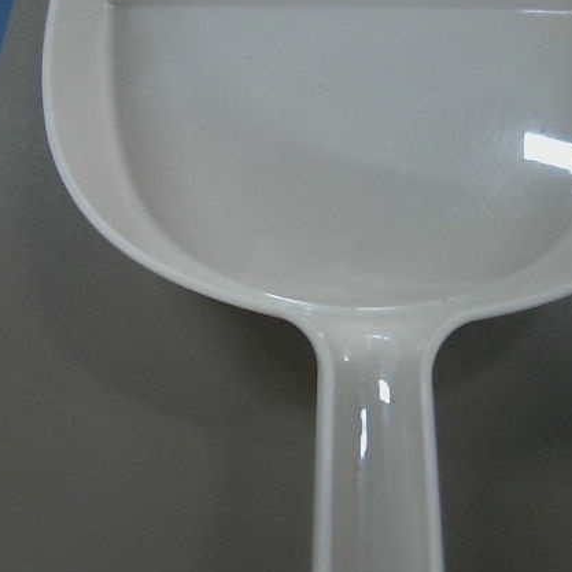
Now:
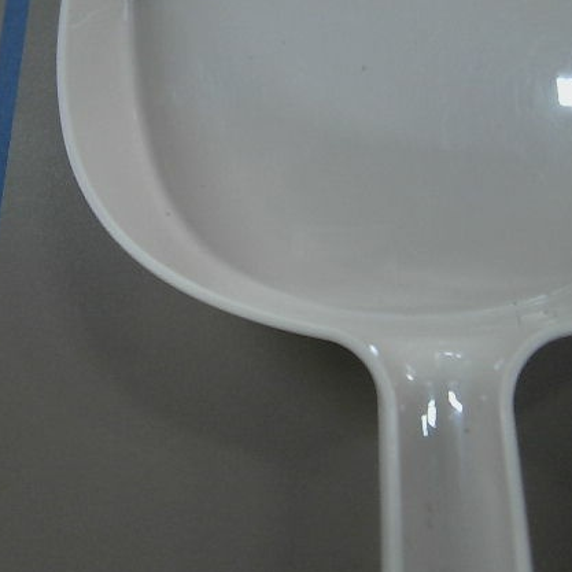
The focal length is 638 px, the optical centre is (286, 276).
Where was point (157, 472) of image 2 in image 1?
[83, 429]
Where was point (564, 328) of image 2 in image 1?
[460, 323]
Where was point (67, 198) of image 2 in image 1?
[30, 167]
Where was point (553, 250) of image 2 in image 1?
[467, 261]
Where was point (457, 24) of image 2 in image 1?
[405, 51]
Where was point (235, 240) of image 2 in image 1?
[182, 222]
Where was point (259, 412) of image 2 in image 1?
[186, 381]
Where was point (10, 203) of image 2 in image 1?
out of view
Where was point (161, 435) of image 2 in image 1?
[91, 395]
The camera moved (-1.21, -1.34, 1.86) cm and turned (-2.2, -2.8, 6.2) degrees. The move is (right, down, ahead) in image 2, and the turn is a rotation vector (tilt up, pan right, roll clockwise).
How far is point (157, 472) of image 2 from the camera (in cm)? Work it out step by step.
Match in image 1: (83, 429)
Lens distortion: small
With the camera's turn undone = (83, 429) rotated by (2.2, 2.8, -6.2) degrees = (134, 420)
Disparity in y = 420 − 472 = -52 px
Pixels from centre = 420 − 276 = 144 px
Depth = (focal length × move down − pixels from centre × move ahead) / disparity = (638 × (-1.34) − 144 × 1.86) / (-52) = (-854.92 − 267.84) / (-52) = -1122.76 / (-52) = 21.6 cm
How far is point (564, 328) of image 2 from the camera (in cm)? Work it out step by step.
Match in image 1: (460, 323)
Lens distortion: small
With the camera's turn undone = (460, 323) rotated by (2.2, 2.8, -6.2) degrees = (496, 278)
Disparity in x = 496 − 564 = -68 px
Pixels from centre = 496 − 286 = 210 px
Depth = (focal length × move right − pixels from centre × move ahead) / disparity = (638 × (-1.21) − 210 × 1.86) / (-68) = (-771.98 − 390.6) / (-68) = -1162.58 / (-68) = 17.1 cm
